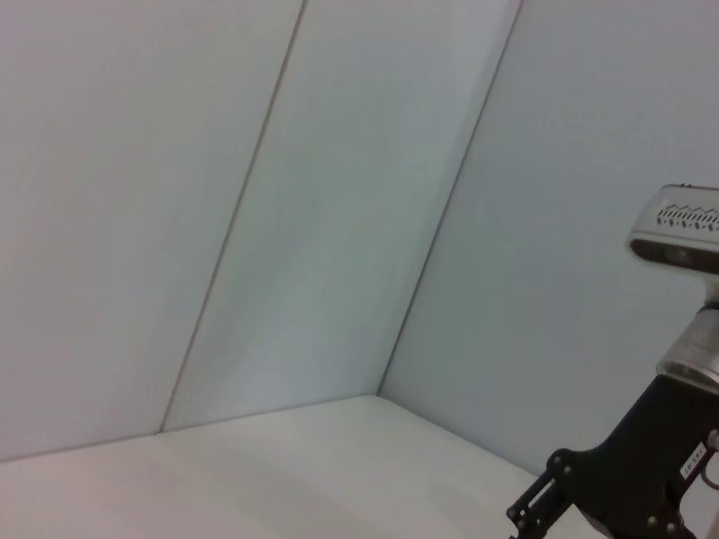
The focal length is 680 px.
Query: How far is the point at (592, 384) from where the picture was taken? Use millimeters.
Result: 760 mm
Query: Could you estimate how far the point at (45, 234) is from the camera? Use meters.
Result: 0.382 m
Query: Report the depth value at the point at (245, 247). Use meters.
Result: 0.538 m
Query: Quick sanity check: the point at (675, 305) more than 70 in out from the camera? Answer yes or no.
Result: no
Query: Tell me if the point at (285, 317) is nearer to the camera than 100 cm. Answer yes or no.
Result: yes
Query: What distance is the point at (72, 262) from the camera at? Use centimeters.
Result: 40.4 cm
